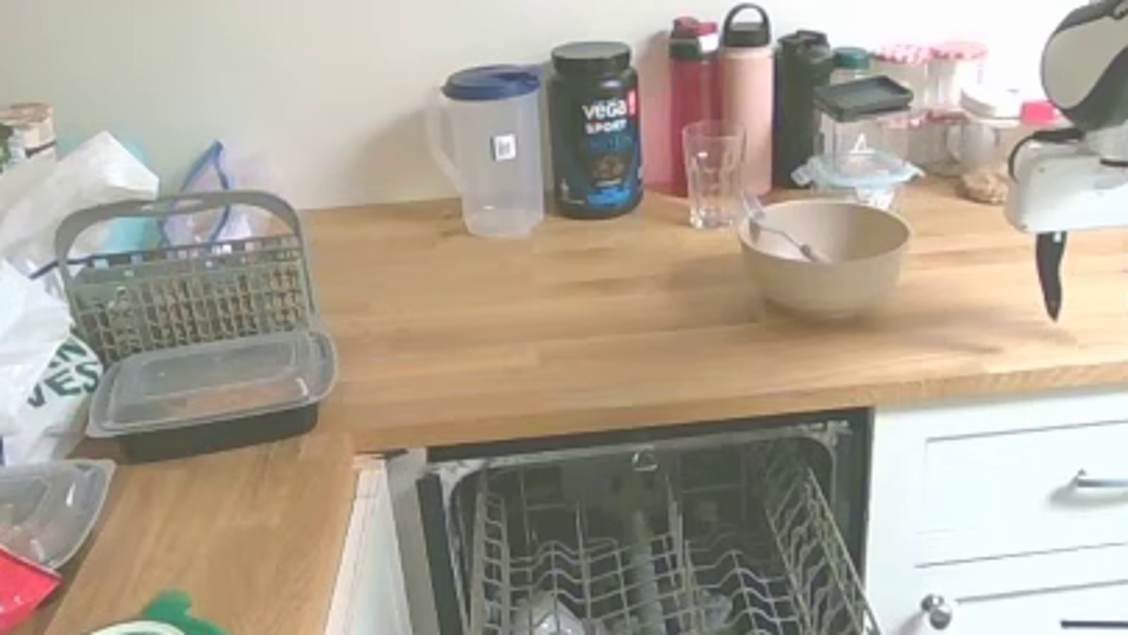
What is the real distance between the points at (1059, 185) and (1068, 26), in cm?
18.9
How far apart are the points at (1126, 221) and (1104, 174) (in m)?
0.055
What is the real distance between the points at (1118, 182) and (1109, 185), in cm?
0.8
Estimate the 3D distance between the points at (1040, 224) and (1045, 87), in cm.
17.1
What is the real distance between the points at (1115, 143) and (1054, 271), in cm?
13.8
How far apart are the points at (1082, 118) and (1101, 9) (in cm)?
8.7
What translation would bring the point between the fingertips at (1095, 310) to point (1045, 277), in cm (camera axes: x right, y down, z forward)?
-5.7, -3.3, -1.7
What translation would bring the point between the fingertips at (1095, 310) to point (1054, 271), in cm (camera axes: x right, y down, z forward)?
-5.5, -3.9, -3.2
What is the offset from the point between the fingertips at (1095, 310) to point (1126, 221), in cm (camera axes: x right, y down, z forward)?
0.5, -8.7, -5.3
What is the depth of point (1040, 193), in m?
1.028
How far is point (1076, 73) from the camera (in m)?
0.879
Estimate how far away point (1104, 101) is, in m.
0.869
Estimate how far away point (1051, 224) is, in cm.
104.0
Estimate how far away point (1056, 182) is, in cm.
102.8
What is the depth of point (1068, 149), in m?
1.029
